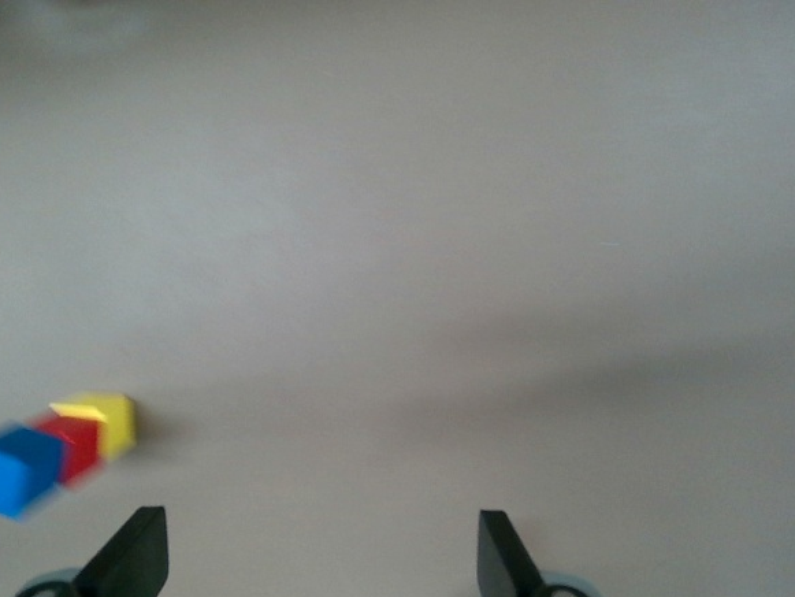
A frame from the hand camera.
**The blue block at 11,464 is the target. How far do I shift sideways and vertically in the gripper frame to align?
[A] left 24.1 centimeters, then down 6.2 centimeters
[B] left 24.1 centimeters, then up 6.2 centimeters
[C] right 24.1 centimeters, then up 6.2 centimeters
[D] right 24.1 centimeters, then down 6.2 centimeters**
A

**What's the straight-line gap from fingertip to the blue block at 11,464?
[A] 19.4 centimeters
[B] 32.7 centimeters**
B

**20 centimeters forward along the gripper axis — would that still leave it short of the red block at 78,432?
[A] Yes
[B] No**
A

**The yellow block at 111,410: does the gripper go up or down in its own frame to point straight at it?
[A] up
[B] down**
B

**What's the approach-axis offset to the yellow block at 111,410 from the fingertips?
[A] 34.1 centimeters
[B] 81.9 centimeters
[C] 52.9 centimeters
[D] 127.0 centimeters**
A

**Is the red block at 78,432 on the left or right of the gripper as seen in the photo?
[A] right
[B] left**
B

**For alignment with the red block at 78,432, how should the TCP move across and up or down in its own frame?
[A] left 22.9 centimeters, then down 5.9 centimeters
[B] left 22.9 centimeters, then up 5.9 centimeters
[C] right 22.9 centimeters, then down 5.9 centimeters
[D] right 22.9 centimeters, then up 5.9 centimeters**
A

